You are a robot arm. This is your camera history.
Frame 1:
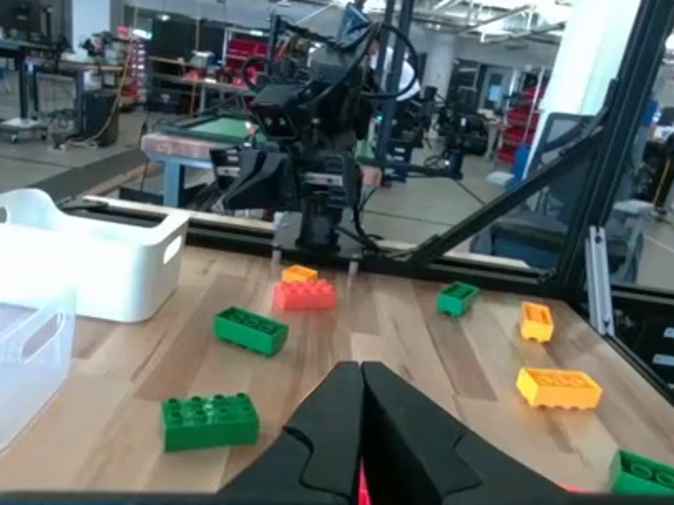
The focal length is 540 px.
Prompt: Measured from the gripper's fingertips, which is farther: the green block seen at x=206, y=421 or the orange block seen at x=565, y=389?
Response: orange block

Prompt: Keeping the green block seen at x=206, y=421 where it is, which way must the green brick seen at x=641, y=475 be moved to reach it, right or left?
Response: left

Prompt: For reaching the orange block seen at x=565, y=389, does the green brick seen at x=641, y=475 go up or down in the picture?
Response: up

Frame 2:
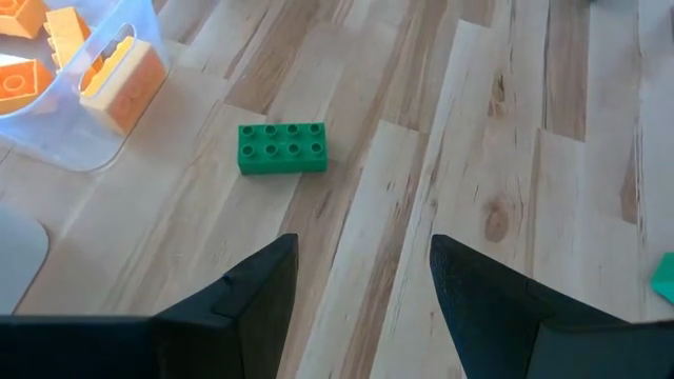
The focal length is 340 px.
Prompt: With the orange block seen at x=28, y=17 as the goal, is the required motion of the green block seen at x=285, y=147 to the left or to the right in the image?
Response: left

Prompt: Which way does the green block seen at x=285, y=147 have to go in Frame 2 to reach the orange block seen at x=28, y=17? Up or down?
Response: up

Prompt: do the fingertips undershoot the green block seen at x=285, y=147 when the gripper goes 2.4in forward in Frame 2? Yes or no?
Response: Yes

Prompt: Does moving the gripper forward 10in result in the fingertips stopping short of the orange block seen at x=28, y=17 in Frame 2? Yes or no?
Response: No

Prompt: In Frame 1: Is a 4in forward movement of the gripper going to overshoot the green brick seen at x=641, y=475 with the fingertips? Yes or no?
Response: No

